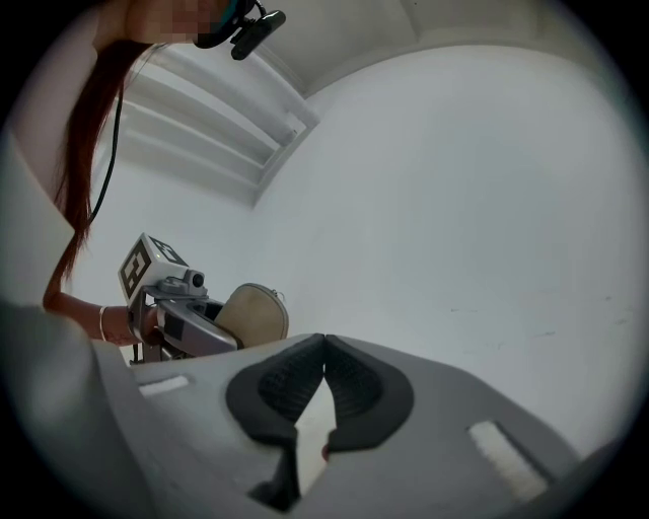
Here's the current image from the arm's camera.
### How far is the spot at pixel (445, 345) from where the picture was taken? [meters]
0.296 m.

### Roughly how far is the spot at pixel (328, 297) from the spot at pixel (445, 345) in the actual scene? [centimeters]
37.9 cm.

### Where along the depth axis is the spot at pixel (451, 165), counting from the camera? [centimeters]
34.7 cm.

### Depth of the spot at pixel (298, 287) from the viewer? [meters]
0.608 m.

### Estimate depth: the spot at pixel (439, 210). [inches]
14.3 in.

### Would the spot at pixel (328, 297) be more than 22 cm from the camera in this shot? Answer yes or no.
Yes.

